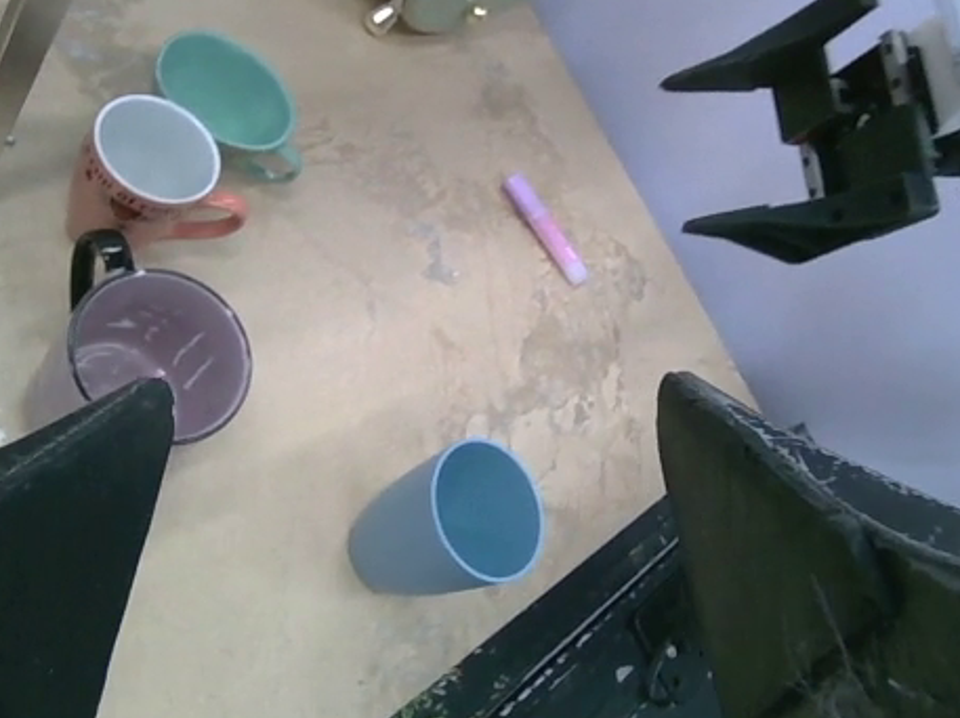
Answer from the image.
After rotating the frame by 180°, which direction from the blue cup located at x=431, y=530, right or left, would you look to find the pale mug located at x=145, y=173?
right
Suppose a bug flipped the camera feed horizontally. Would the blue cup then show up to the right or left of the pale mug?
left
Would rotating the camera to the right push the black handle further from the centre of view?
yes
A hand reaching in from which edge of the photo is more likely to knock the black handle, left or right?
left
